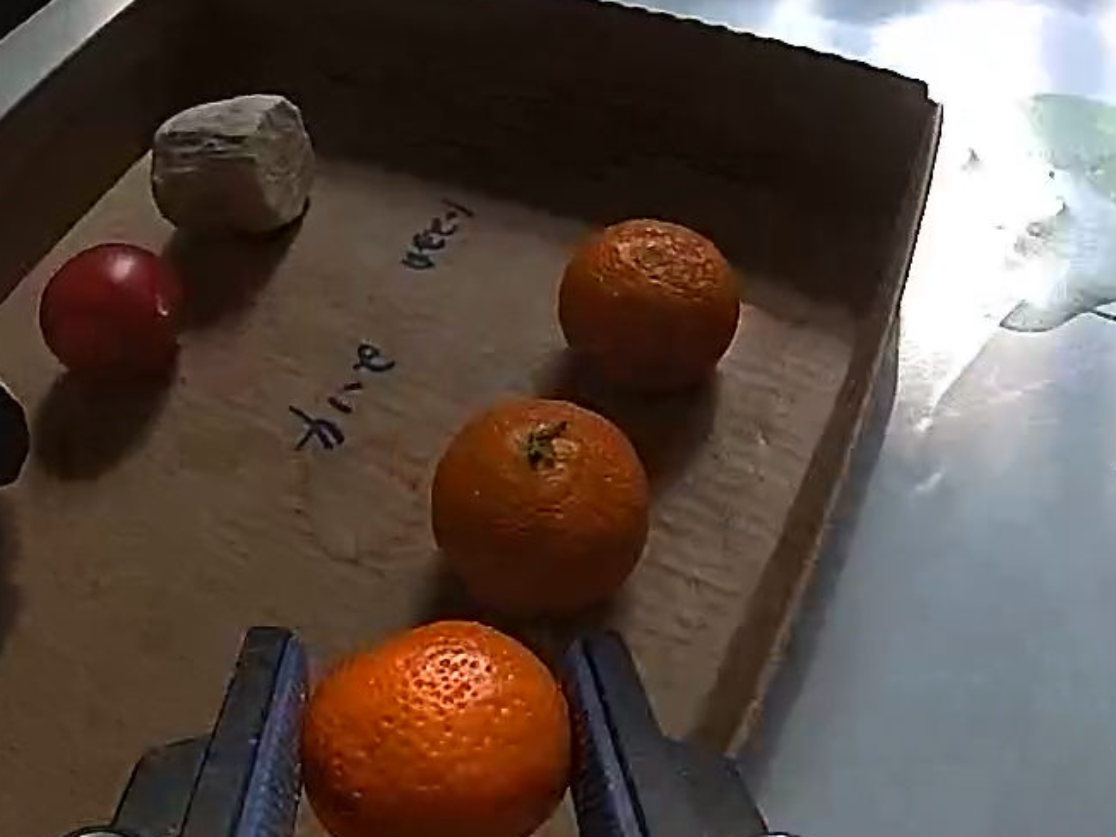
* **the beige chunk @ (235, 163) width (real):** 4 centimeters
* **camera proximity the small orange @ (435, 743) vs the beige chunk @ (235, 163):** The small orange
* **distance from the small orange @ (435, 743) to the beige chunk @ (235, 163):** 15 centimeters
